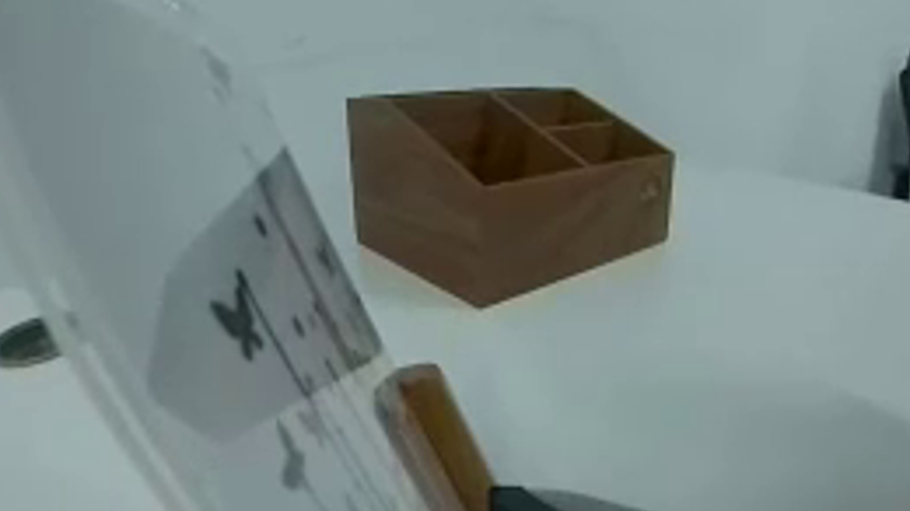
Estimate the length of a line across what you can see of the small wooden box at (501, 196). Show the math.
Physical size ≈ 23.6 cm
Endpoints: (354, 207), (671, 184)
Size in the image = √((671 − 354)² + (207 − 184)²) = 318 px
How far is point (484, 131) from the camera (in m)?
0.406
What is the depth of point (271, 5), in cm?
57.7
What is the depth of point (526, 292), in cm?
32.6
